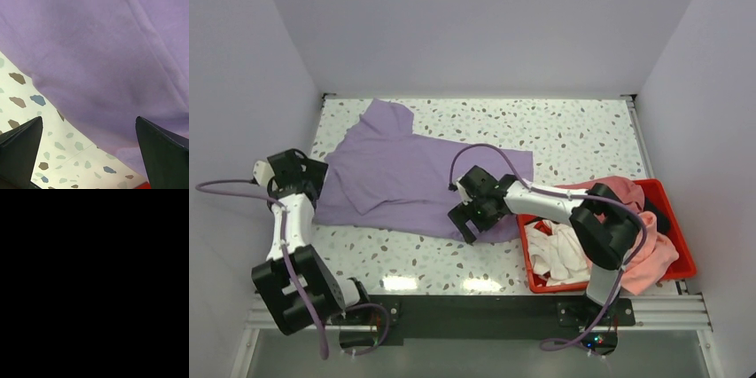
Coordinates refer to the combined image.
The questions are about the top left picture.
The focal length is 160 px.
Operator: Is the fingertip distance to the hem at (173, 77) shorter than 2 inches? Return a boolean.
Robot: False
